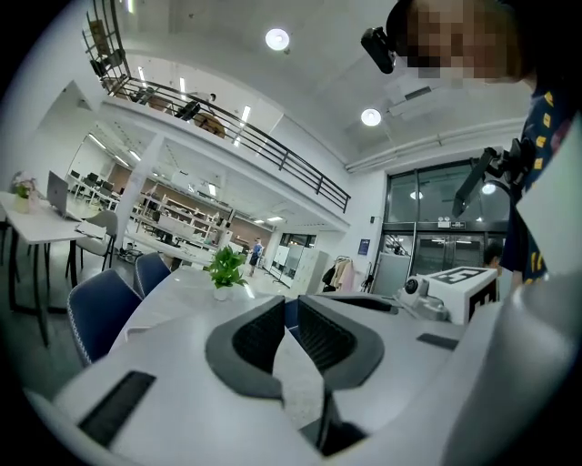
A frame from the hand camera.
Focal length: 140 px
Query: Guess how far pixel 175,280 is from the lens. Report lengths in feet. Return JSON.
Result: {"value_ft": 2.1}
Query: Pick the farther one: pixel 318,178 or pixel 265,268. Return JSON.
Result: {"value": "pixel 265,268"}
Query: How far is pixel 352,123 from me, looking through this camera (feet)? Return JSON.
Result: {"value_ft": 11.2}
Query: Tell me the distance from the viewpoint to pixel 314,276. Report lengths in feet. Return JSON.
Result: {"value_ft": 14.0}
